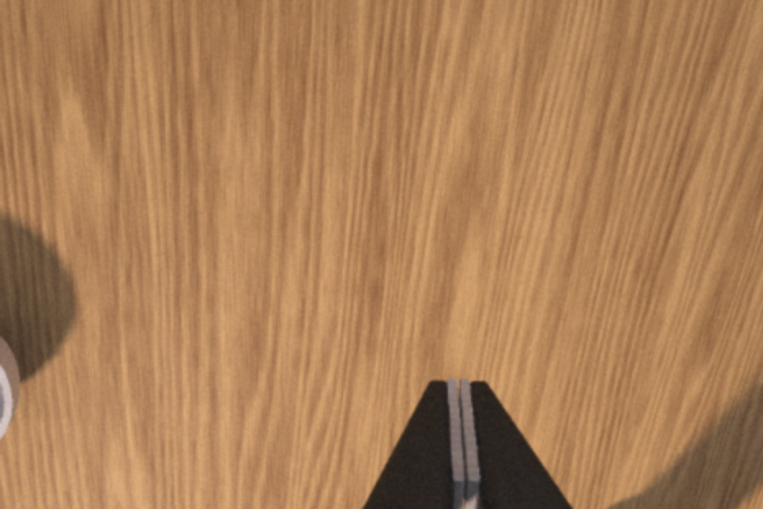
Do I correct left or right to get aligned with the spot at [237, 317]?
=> left
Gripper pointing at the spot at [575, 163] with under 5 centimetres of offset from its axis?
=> no
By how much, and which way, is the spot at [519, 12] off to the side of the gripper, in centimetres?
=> right 3 centimetres
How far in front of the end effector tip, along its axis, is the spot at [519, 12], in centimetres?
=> approximately 16 centimetres
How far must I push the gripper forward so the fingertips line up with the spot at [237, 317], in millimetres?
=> approximately 113 millimetres
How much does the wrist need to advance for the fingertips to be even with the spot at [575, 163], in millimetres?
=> approximately 152 millimetres
